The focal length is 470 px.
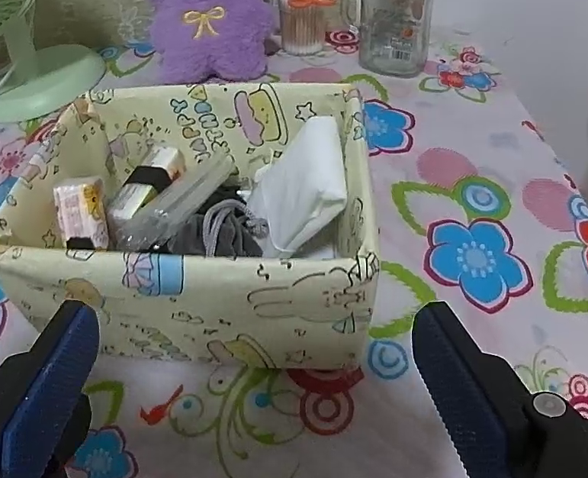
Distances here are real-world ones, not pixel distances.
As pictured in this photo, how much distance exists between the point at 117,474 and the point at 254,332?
0.361 feet

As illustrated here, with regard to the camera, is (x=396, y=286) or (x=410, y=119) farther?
(x=410, y=119)

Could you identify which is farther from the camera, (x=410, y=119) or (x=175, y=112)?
(x=410, y=119)

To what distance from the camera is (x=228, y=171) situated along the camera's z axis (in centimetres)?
30.9

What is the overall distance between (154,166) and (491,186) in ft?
0.862

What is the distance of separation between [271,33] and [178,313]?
402 millimetres

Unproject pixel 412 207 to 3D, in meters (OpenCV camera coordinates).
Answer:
(0.090, -0.023, 0.349)

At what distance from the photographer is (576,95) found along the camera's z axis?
0.652 metres

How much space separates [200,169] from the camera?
0.296 m

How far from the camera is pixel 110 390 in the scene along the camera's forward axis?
0.252 m

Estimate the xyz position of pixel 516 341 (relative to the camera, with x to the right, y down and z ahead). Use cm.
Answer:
(13.9, 6.7, 26.7)

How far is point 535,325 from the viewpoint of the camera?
27.3 cm

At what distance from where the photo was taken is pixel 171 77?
475 mm

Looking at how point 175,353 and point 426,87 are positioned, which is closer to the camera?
point 175,353

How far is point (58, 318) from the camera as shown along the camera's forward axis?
0.100m

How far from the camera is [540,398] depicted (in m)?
0.077

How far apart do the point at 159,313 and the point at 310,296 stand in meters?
0.072

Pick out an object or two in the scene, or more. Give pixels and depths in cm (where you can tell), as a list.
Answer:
- bench [487, 347]
- folded white cloth [304, 187]: 25.0 cm
- grey drawstring pouch [220, 233]: 25.3 cm
- glass jar [396, 19]
- fabric storage box [182, 309]: 21.0 cm
